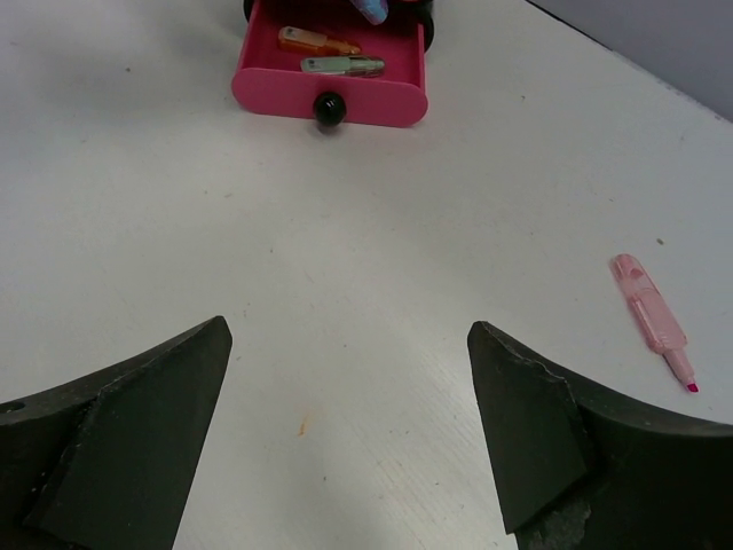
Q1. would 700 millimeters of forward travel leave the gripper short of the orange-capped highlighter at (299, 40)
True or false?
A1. false

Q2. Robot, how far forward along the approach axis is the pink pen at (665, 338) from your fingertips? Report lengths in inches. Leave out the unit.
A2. 3.8

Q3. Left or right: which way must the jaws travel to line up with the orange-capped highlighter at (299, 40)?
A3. left

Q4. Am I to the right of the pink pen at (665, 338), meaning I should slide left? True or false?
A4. false

